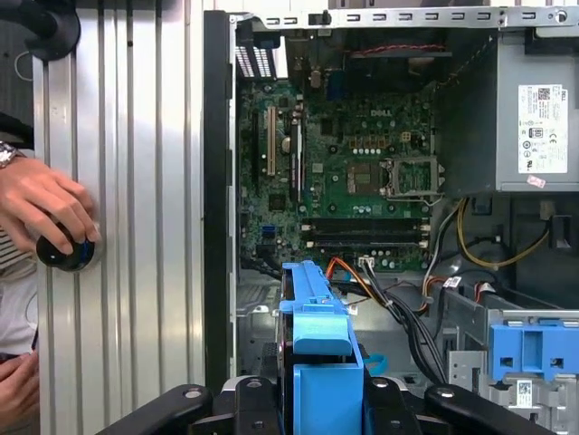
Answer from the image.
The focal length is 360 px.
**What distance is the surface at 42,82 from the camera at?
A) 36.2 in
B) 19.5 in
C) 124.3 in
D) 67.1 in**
B

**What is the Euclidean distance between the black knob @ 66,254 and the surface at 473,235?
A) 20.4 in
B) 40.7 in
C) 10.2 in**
A

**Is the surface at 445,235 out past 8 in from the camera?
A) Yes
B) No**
A

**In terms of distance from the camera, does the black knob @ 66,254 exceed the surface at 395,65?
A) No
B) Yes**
B

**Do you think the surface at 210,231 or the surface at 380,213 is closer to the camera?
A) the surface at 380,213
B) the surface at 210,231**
B

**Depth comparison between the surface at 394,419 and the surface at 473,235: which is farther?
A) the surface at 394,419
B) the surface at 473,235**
B

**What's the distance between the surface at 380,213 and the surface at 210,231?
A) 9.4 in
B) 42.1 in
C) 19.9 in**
A

